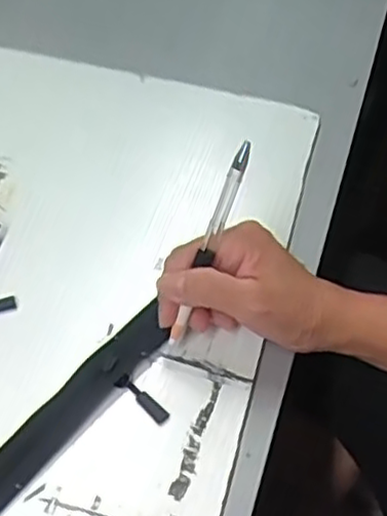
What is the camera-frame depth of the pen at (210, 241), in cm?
43.4
